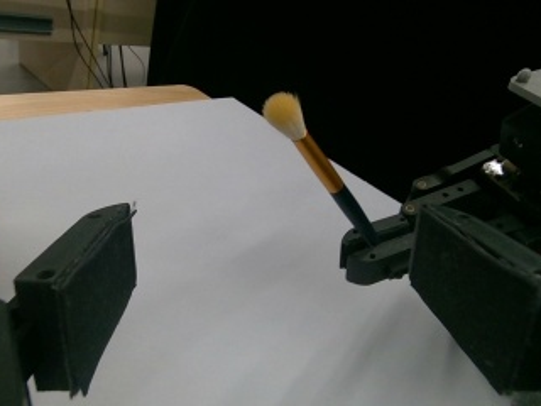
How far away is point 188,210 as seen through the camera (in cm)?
34.6

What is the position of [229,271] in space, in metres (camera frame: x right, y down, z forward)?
(-0.035, 0.057, 0.302)

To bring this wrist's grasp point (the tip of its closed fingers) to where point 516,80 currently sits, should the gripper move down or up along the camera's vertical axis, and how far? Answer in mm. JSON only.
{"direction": "up", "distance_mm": 68}

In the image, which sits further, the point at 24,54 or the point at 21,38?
the point at 24,54

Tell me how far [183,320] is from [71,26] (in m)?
1.559

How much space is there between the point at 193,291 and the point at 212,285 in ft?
0.057

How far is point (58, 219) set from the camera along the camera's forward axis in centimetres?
27.5

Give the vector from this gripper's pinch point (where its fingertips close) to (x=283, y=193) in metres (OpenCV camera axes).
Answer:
(0.015, -0.018, 0.324)

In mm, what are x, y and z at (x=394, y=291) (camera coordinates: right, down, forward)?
(117, 85, 362)

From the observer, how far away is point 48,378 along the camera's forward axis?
0.065 meters

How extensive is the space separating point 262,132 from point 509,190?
39.6 centimetres

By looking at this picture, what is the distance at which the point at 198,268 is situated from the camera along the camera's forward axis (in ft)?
0.956

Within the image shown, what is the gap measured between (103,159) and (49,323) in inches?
13.04

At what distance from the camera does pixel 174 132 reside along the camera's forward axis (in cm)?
46.2

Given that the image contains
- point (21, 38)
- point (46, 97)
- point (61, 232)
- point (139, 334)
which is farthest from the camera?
point (21, 38)

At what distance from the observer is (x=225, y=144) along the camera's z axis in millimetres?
488

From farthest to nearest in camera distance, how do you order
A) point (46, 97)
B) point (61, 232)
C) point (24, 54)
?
point (24, 54) > point (46, 97) > point (61, 232)

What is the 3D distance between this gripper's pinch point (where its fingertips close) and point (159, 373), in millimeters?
150

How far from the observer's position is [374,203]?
0.503 m

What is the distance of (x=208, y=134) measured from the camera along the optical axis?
495 mm

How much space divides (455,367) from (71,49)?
178.6cm

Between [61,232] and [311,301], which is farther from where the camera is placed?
[311,301]

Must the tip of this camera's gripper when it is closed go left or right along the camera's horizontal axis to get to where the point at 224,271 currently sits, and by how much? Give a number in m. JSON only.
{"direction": "left", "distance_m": 0.037}

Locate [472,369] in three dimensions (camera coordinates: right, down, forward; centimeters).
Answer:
(16.4, 13.6, 31.5)

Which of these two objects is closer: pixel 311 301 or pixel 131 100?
pixel 311 301

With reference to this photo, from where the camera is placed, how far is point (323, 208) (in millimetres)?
443

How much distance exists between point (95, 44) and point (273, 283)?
62.91 inches
